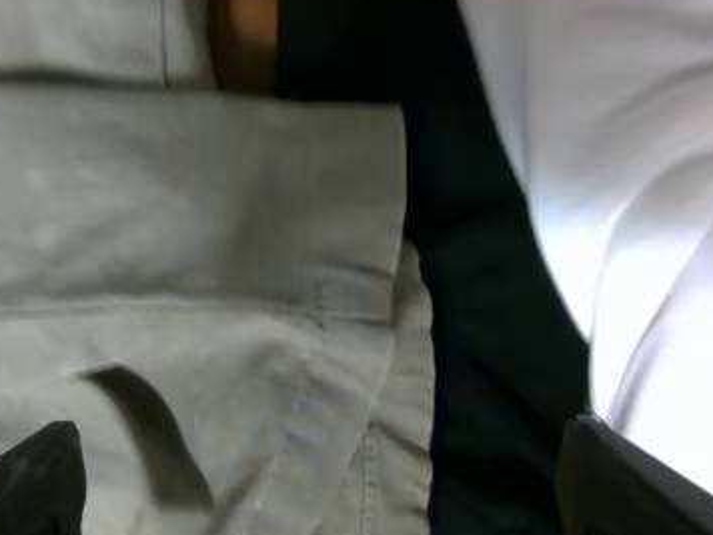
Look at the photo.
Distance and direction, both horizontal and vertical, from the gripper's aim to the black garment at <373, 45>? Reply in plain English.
0.6 inches to the right and 1.8 inches up in the gripper's frame.
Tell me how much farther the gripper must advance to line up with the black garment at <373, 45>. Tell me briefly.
4.0 inches more.
